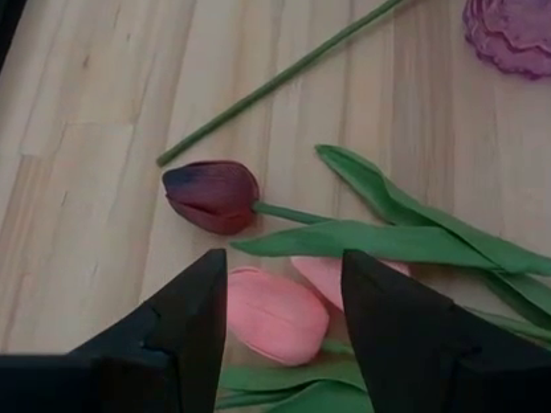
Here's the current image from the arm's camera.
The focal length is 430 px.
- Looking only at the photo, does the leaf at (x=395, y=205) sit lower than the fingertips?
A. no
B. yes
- A
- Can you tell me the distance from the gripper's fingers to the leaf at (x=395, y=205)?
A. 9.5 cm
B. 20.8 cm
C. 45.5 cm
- A
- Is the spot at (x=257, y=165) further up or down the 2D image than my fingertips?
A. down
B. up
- B
